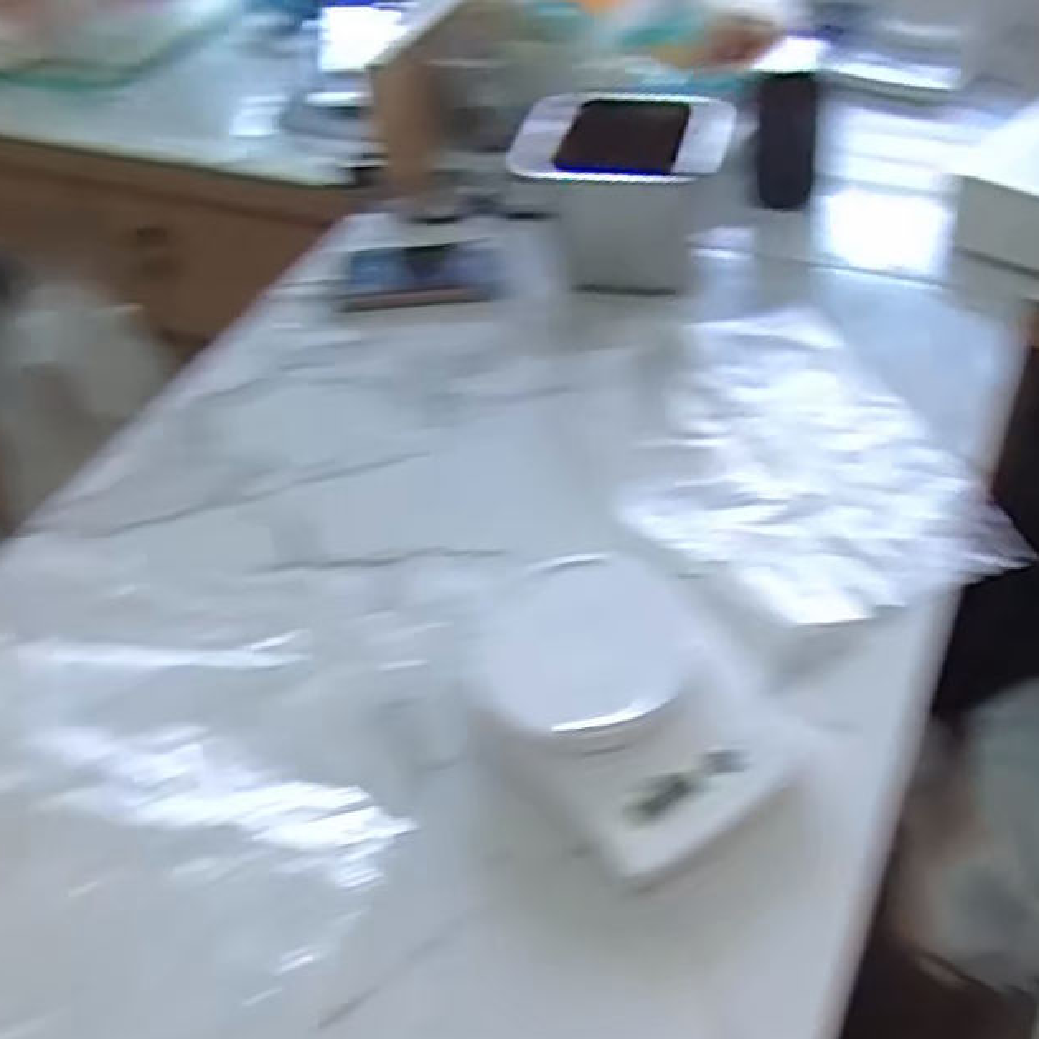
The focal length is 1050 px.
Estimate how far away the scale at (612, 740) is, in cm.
56.7
